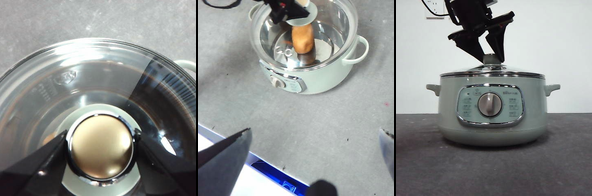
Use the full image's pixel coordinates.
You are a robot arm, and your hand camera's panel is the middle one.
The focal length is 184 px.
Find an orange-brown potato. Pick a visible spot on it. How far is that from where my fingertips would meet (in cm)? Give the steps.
Where the fingertips would meet: at (318, 132), depth ~ 13.4 cm
Orange-brown potato: at (302, 37), depth ~ 42.2 cm
Forward = object depth - fingertip depth = 42.2 - 13.4 = 28.8 cm
Right of the fingertips ~ -3.8 cm
Down from the fingertips ~ -16.3 cm
Straight-line distance = sqrt(forward**2 + right**2 + down**2) = sqrt(28.8**2 + (-3.8)**2 + (-16.3)**2) = 33.3 cm
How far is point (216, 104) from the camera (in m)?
0.509
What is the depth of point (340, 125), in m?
0.456
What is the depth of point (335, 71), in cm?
40.6
